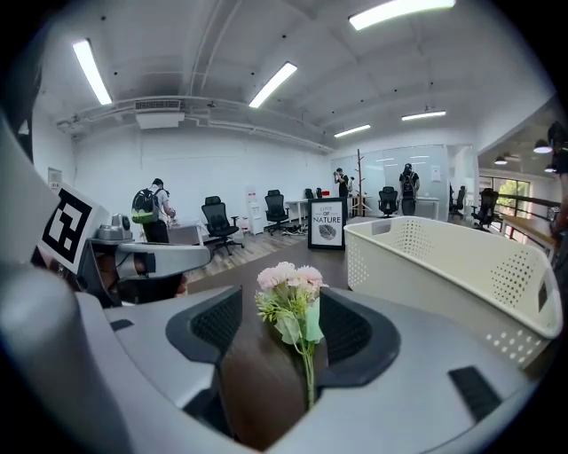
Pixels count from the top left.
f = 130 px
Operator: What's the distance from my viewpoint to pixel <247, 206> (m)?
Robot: Roughly 3.614m from the viewpoint.
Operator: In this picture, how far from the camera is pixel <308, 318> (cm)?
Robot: About 17.5cm from the camera.
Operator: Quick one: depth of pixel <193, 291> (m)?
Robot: It's roughly 0.314m from the lens.
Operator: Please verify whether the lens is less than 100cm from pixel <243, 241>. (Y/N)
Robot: N
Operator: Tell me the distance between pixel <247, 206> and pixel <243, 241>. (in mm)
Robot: 1015mm or so.
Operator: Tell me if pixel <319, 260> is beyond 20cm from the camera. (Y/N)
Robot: Y
